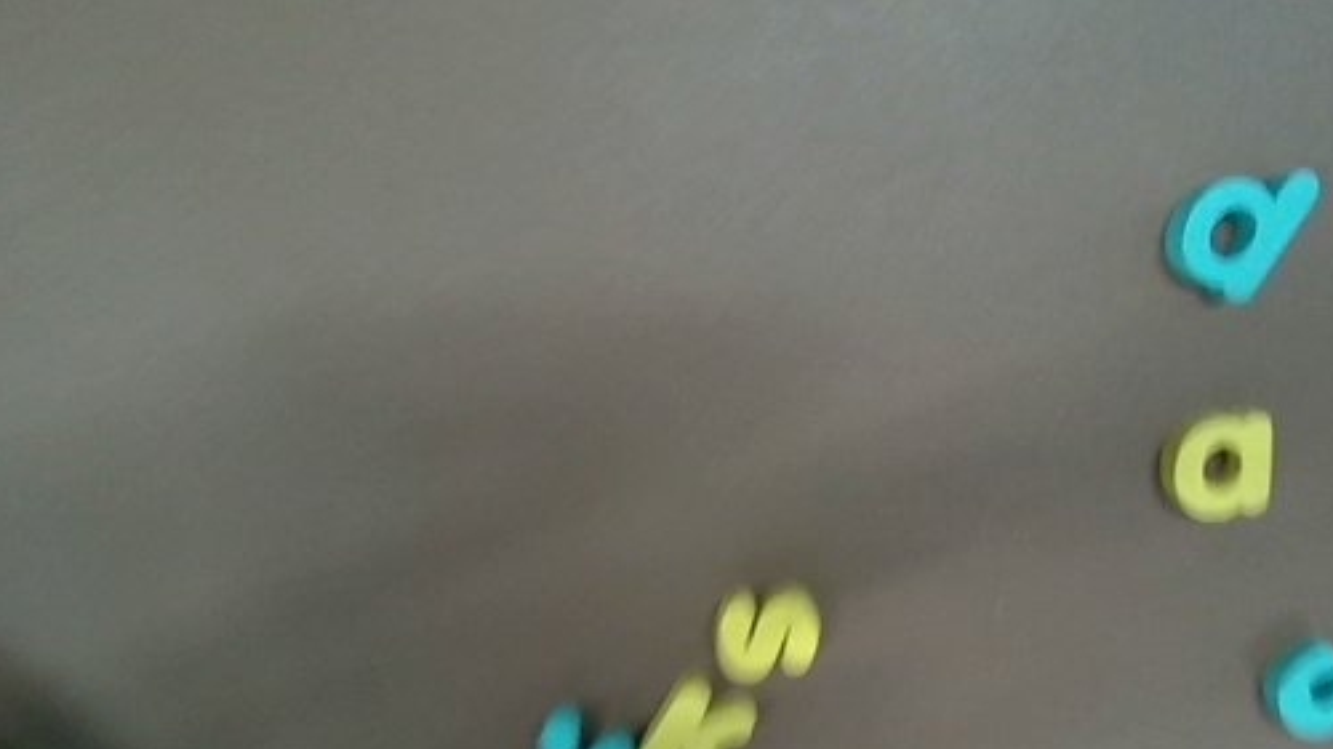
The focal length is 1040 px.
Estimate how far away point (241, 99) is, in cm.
21.3
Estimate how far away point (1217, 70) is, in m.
0.230
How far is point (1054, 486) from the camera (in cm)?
25.6
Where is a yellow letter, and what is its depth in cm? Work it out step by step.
Pixel: (1219, 462)
Endpoints: (1161, 466), (1270, 466)
Size in the image = 1270 - 1161 = 109 px
True size: about 2.7 cm
Depth = focal length * true size / size in the image = 1040 * 2.7 / 109 = 25.8 cm
